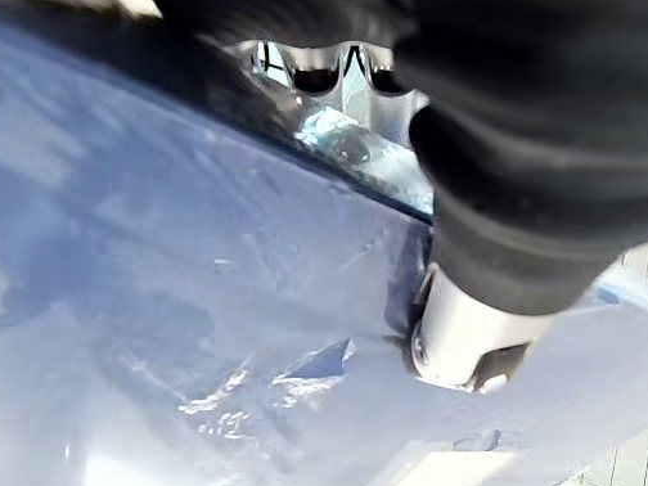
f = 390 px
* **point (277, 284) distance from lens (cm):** 9.0
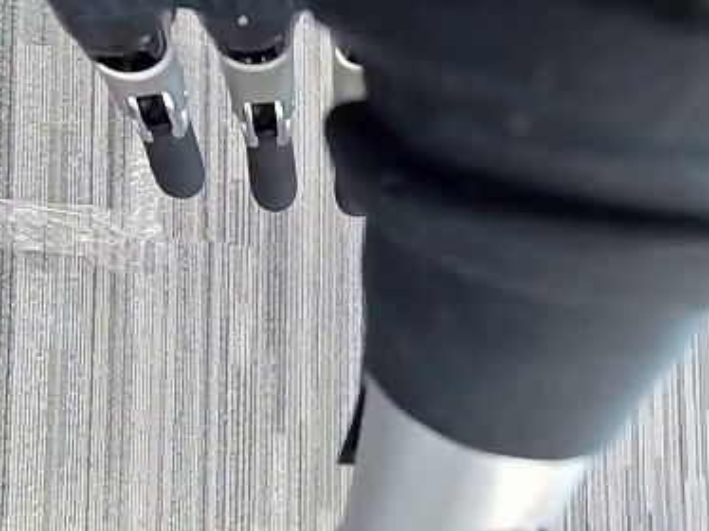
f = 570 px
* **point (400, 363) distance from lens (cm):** 6.5
